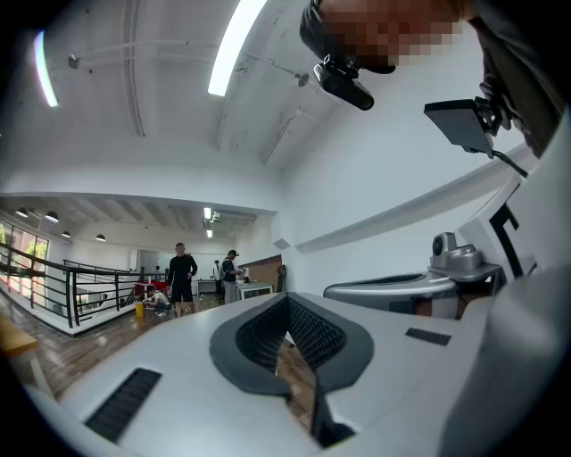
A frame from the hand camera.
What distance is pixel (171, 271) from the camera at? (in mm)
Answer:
2285 mm
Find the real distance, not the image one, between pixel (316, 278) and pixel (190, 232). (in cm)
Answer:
632.9 cm
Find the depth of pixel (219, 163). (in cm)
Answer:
209.9 cm
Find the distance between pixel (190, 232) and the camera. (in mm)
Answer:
5720 mm
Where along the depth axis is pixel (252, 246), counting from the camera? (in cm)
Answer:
432.1 cm
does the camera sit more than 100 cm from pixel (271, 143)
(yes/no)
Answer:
yes
